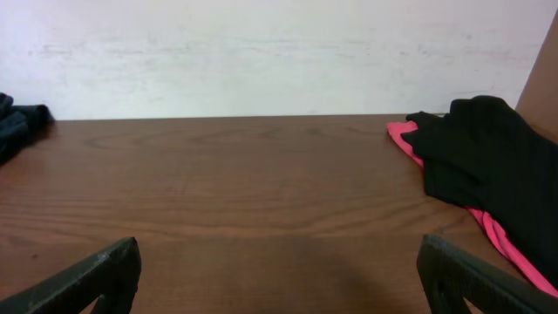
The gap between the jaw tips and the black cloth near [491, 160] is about forty-two centimetres.
